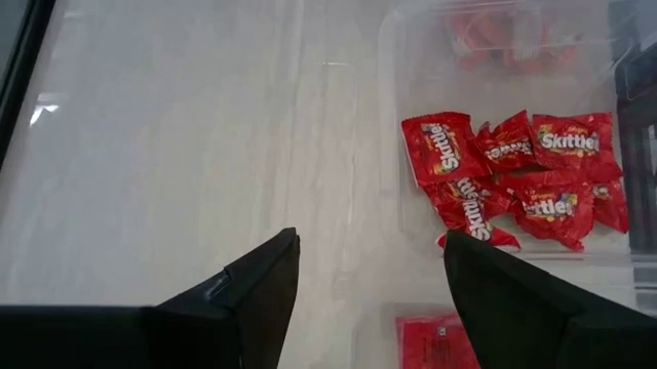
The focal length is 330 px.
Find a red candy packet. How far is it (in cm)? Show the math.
Position in the image: (443, 154)
Endpoints: (409, 154), (473, 142)
Span in the image = sqrt((473 - 409)^2 + (154 - 142)^2) = 65 px
Actual span: about 6.5 cm
Distance = focal length * actual span / span in the image = 330 * 6.5 / 65 = 33.0 cm
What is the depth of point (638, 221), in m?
0.316
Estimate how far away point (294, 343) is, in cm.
33.0
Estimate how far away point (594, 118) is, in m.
0.331
